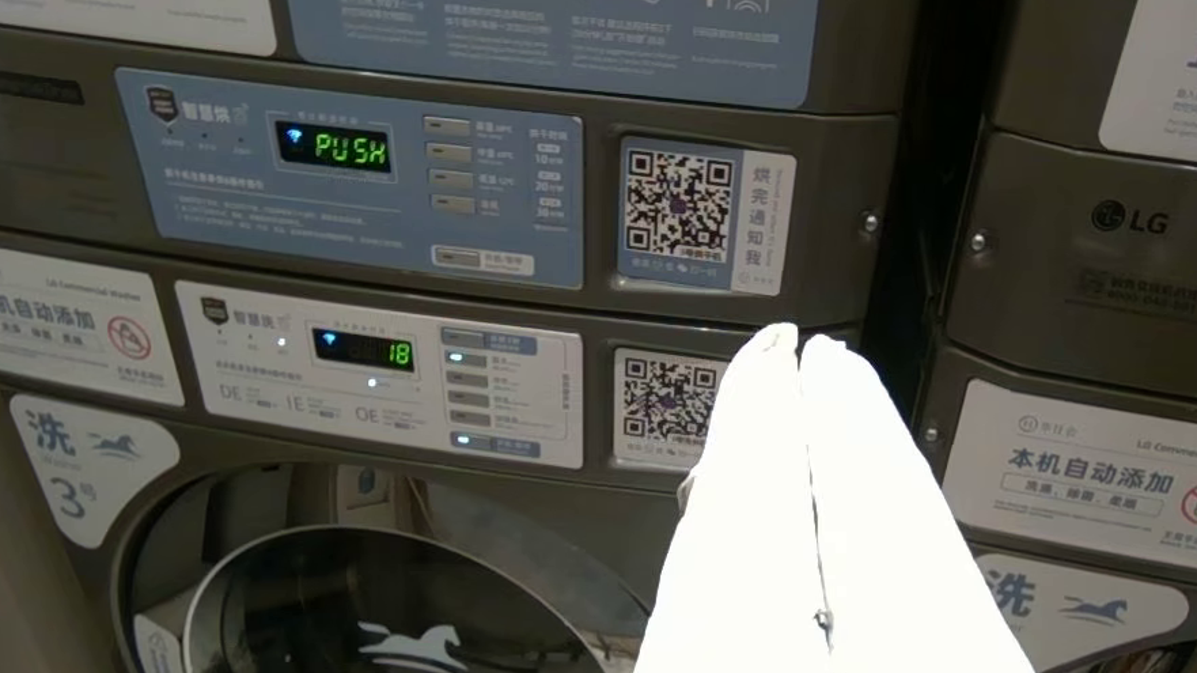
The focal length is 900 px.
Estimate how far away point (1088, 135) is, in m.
0.461
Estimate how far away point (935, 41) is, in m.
0.498
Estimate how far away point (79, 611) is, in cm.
85.7
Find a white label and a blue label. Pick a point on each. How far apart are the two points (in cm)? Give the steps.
White label: pixel (1129, 484), depth ≈ 55.8 cm
Blue label: pixel (640, 8), depth ≈ 46.3 cm
Offset in the image plane ≈ 38.8 cm
Depth offset = 55.8 − 46.3 = 9.5 cm
Distance = √(offset in the image plane² + depth offset²) = √(38.8² + 9.5²) = 39.9 cm
